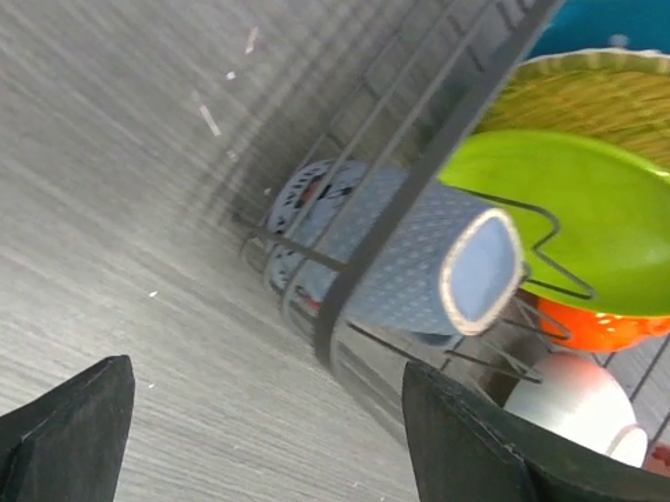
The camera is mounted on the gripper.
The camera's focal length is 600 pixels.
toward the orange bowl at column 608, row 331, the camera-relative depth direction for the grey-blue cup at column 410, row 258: farther
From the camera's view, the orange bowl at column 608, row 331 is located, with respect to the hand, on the right.
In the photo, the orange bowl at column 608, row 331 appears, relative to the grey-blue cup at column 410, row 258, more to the right.
